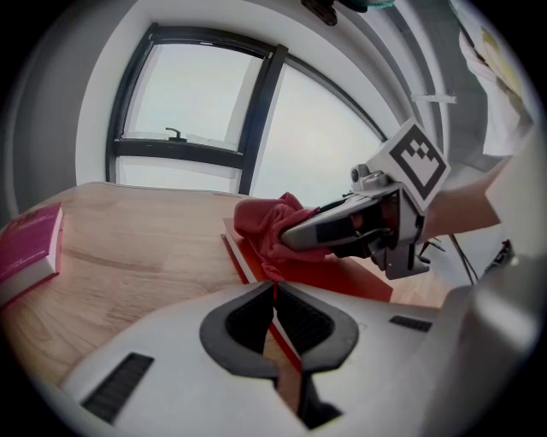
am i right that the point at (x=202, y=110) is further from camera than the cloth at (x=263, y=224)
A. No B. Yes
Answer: B
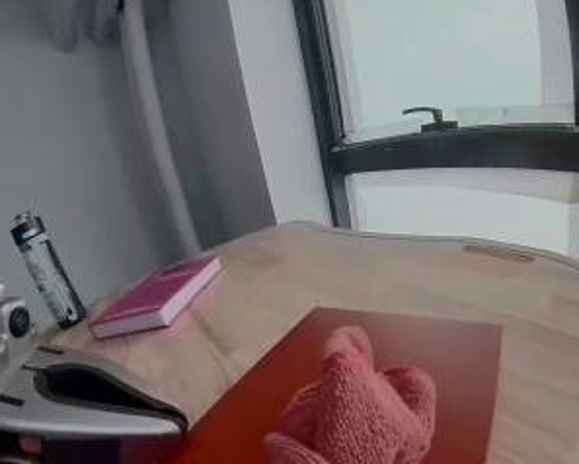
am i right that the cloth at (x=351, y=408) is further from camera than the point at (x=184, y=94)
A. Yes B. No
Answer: B
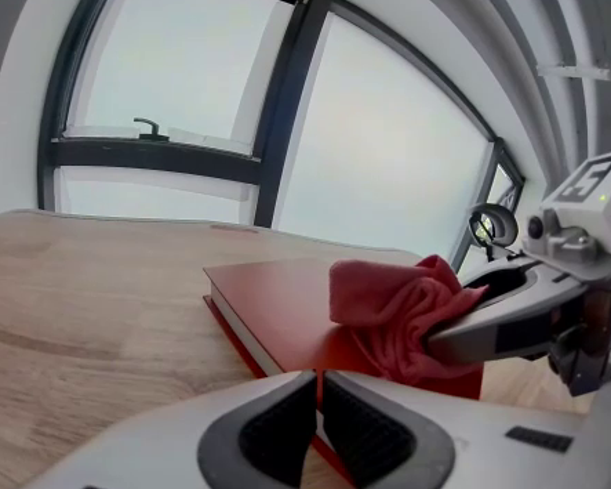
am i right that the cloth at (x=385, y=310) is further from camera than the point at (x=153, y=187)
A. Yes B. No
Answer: B
